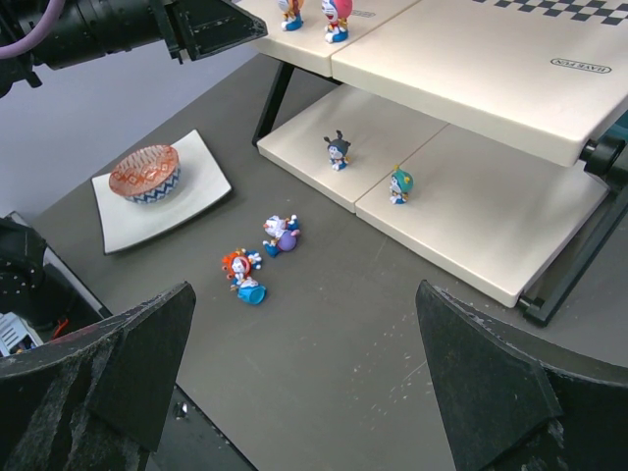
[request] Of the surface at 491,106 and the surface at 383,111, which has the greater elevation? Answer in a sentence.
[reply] The surface at 491,106 is higher.
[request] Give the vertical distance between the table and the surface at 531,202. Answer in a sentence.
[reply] It's 0.027 m up.
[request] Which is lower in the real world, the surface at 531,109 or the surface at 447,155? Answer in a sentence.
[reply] The surface at 447,155 is lower.
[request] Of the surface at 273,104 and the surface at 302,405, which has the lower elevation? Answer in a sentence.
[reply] The surface at 302,405 is lower.
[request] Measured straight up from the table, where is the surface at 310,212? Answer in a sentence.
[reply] It's 0.000 m up.
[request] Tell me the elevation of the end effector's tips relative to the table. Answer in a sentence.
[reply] The drop is 0.283 m.
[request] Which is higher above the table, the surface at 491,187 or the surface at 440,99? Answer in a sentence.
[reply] It's the surface at 440,99.
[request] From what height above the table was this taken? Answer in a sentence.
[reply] It's 0.409 m up.
